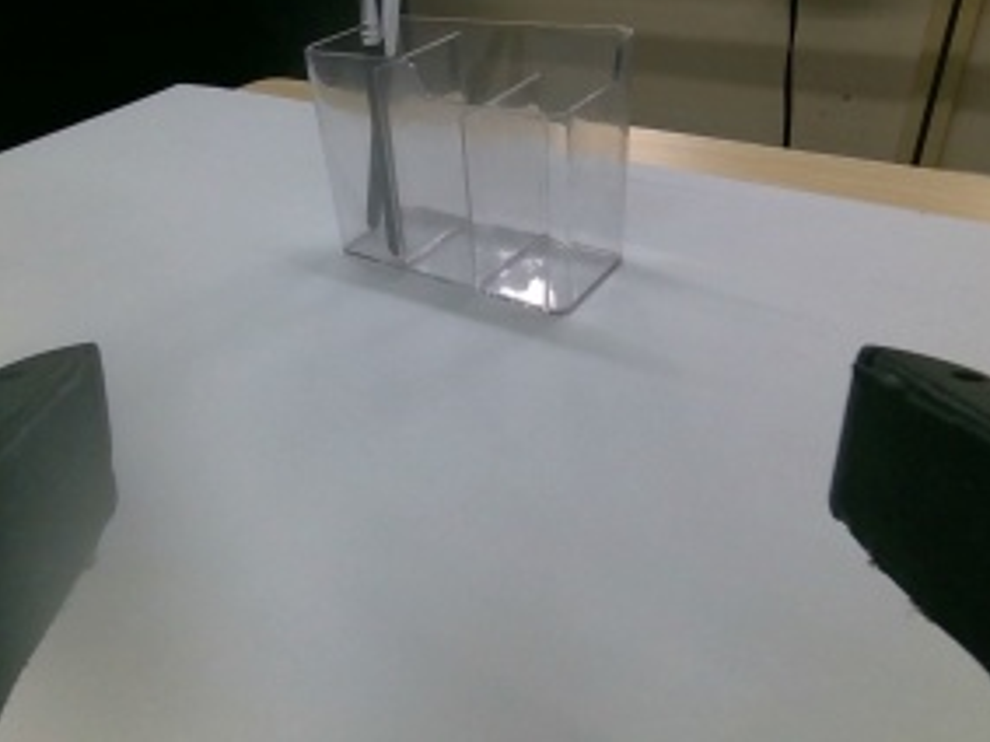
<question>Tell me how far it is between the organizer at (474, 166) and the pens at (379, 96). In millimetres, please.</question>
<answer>Looks like 50 mm.</answer>
